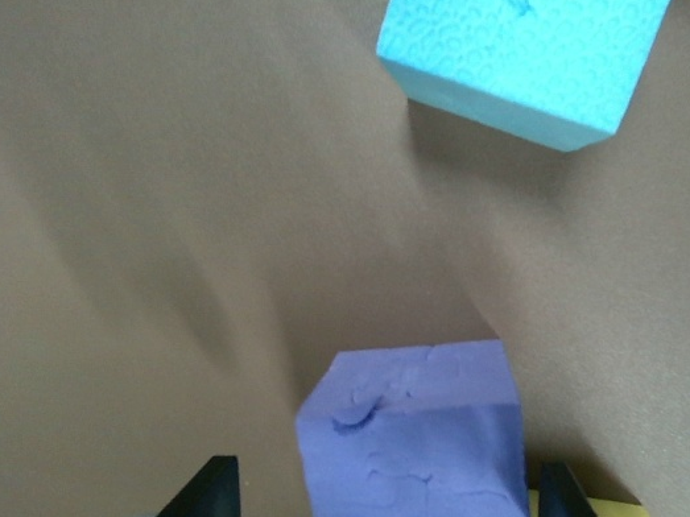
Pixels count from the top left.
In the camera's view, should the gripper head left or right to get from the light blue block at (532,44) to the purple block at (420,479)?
Left

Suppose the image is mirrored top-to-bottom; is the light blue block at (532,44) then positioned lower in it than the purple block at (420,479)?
Yes

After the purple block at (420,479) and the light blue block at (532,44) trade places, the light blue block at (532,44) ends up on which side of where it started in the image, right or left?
Left

